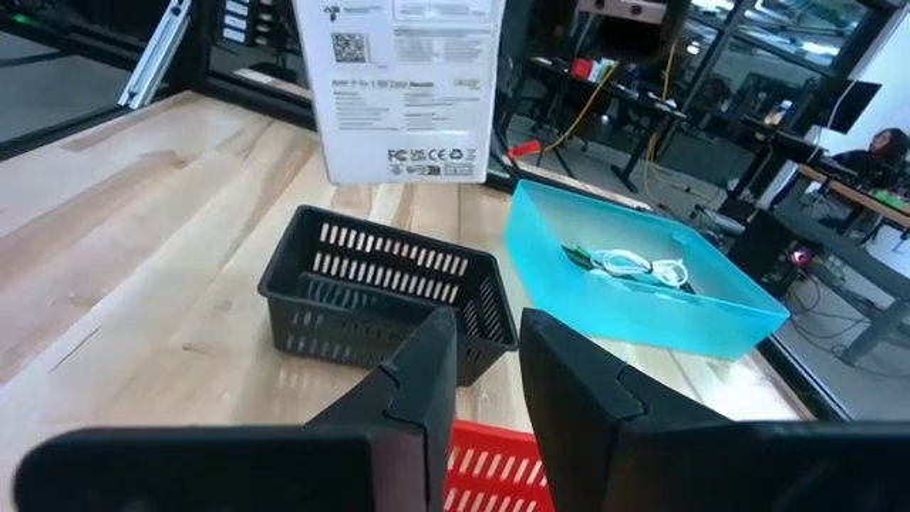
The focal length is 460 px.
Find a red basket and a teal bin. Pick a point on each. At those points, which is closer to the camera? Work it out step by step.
Red basket: at (494, 475), depth ≈ 22.2 cm
Teal bin: at (715, 322), depth ≈ 43.3 cm
Compare the depths: 22.2 < 43.3
Closer: red basket
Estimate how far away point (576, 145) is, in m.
4.80
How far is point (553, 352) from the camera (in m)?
0.08
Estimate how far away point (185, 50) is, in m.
0.57
